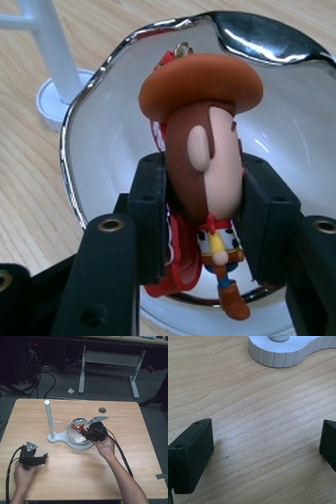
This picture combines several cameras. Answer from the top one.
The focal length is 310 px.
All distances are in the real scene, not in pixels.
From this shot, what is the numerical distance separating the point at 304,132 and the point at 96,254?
0.429 ft

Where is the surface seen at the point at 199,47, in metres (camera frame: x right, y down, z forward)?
(0.015, -0.058, 0.144)

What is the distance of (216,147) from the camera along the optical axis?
0.086m

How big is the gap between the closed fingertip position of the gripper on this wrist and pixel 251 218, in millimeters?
33

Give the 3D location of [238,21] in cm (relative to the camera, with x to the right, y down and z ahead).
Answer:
(2.8, -5.8, 11.9)

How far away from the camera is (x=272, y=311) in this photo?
160 mm

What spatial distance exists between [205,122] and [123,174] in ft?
0.336

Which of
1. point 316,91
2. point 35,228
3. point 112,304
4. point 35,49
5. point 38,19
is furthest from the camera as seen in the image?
point 35,49

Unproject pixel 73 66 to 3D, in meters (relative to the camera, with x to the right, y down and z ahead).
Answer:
(-0.069, -0.074, 0.224)

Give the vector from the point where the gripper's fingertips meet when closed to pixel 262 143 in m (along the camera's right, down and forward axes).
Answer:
(0.047, -0.022, 0.074)

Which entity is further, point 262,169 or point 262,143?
point 262,143

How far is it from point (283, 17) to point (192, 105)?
0.913 feet

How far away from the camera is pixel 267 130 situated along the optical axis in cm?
18.2

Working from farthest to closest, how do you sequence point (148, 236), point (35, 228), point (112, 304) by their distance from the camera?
point (35, 228) → point (148, 236) → point (112, 304)

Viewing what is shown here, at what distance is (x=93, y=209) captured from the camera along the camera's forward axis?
142 millimetres

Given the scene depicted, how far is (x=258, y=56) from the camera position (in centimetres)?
11.4

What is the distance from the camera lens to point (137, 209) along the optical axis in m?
0.075

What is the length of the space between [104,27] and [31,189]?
0.616 feet

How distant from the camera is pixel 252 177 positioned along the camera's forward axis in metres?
0.084

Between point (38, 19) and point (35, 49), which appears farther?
point (35, 49)

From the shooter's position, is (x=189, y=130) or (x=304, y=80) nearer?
(x=189, y=130)

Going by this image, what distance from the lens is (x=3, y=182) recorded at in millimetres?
228

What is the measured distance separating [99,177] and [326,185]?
0.354ft

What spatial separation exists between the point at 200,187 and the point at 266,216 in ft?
0.067

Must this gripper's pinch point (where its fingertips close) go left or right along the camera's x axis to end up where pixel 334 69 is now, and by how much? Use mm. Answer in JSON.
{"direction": "right", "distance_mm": 51}

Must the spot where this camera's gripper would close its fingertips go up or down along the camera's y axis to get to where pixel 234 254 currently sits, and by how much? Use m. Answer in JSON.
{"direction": "down", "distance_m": 0.017}

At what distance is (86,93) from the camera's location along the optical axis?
146 mm
